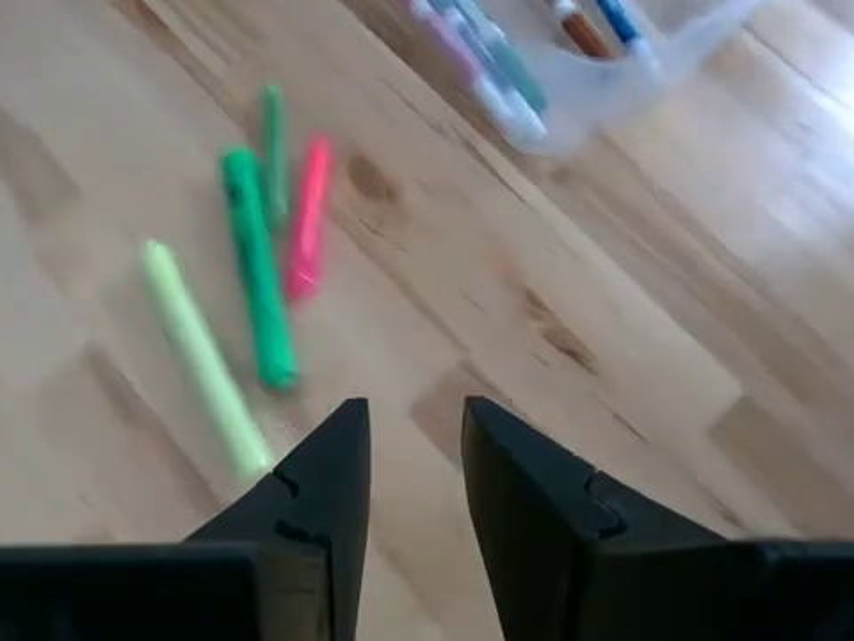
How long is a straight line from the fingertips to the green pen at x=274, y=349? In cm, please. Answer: 16 centimeters
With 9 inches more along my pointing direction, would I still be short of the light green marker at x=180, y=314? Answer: nope
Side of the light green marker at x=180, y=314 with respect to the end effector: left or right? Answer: left
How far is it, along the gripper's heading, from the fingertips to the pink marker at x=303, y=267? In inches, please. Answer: 7 inches
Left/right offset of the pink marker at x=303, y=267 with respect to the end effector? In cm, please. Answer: left by 4 centimeters
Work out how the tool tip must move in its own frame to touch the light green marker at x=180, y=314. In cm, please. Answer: left by 10 centimeters, then down by 3 centimeters, then forward by 15 centimeters
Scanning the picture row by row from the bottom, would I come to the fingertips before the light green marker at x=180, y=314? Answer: yep
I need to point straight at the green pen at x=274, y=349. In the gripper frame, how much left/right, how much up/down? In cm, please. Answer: left by 5 centimeters, then down by 5 centimeters
